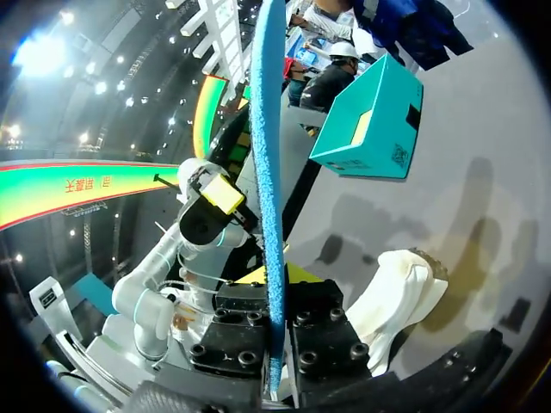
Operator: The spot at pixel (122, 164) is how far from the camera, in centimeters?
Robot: 401cm
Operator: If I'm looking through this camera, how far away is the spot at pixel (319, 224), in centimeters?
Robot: 68cm
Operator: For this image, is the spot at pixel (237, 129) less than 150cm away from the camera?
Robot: no
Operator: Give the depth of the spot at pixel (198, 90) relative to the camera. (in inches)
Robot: 226in
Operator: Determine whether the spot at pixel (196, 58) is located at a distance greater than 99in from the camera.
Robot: yes
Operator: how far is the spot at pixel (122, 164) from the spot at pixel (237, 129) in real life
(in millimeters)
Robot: 4385mm
